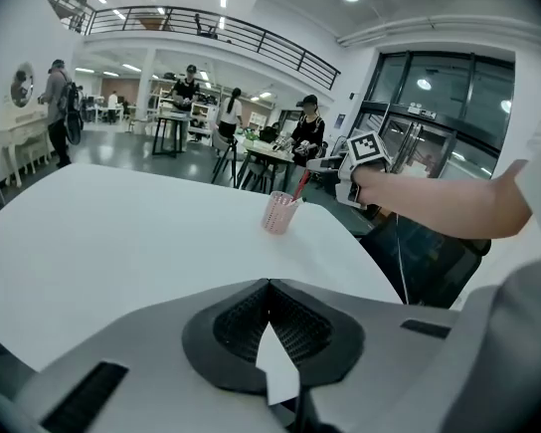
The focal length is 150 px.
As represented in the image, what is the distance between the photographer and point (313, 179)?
4.292 meters

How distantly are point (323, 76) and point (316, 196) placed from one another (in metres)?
4.058

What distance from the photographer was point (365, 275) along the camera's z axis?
1.373 feet

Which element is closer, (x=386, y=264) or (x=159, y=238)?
(x=159, y=238)

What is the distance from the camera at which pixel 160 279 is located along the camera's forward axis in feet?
0.717

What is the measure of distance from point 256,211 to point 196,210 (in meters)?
0.193

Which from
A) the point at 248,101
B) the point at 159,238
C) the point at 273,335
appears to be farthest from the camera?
the point at 248,101

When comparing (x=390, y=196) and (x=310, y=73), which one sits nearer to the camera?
(x=390, y=196)

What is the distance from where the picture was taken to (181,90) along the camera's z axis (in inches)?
79.24

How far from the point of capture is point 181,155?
269.1 cm

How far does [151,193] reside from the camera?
14.86 inches

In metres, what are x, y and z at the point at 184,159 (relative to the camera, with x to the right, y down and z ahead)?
(-1.686, -1.091, 2.566)

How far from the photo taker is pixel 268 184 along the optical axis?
2499 mm

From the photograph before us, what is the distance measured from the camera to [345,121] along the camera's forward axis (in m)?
3.512

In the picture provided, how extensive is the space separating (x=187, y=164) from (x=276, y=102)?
457.8 cm

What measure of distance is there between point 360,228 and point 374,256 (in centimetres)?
223.1

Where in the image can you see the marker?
[302, 179]

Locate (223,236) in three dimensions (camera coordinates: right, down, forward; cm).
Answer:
(-11.6, 5.0, 36.1)
